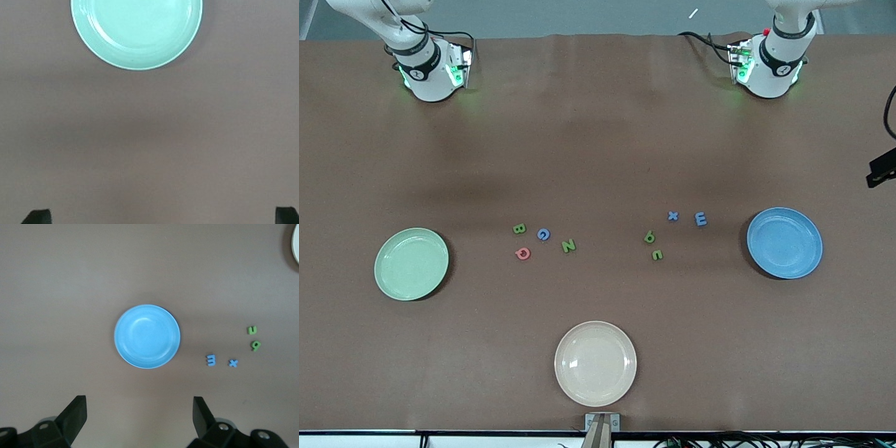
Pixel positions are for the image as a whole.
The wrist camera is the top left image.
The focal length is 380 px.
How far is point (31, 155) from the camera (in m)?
0.641
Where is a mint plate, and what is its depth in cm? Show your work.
Position in the image: (137, 2)
Edge pixels: (70, 2), (202, 2)
Apparent size = 202 − 70 = 132 px
Actual size ≈ 19.9 cm
Depth = focal length × actual size ÷ apparent size = 380 × 19.9 ÷ 132 = 57.3 cm
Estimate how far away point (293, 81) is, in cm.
61.0
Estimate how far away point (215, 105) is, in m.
0.620
